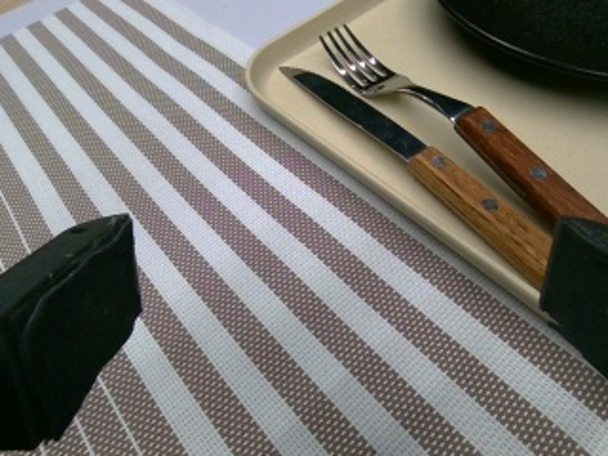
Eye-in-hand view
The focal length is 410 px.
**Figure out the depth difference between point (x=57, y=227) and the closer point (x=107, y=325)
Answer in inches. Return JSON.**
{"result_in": 4.6}

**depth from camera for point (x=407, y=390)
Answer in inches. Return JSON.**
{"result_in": 5.3}

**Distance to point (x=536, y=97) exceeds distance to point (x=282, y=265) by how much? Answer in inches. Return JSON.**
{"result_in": 1.3}

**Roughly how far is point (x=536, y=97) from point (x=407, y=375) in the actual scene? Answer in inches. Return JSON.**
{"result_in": 6.0}

